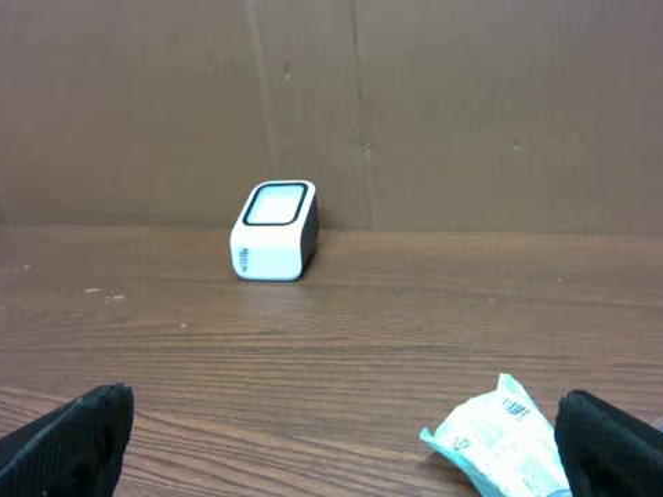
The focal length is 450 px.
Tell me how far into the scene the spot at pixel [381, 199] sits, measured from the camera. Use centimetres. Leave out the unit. 65.3
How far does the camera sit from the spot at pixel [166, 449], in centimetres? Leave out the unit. 33.1
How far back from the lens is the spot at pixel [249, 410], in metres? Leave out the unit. 0.357
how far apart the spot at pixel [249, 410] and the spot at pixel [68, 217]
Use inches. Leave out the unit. 28.3
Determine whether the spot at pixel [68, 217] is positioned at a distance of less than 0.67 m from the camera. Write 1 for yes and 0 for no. 0
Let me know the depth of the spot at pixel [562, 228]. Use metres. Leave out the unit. 0.587
